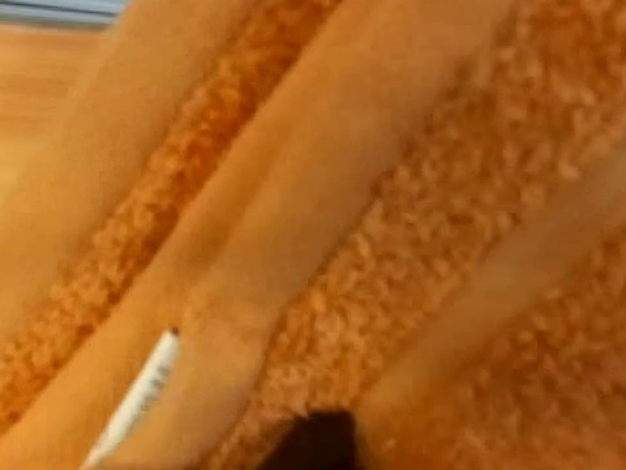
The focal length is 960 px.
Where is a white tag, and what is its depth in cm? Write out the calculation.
Pixel: (157, 367)
Endpoints: (97, 466), (178, 336)
Size in the image = sqrt((178 - 97)**2 + (466 - 336)**2) = 153 px
True size ~ 2.3 cm
Depth = focal length * true size / size in the image = 960 * 2.3 / 153 = 14.4 cm
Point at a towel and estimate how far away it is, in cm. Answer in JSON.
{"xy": [574, 158], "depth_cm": 12.0}
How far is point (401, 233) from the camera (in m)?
0.127
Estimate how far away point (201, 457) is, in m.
0.139
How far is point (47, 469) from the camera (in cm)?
14.6
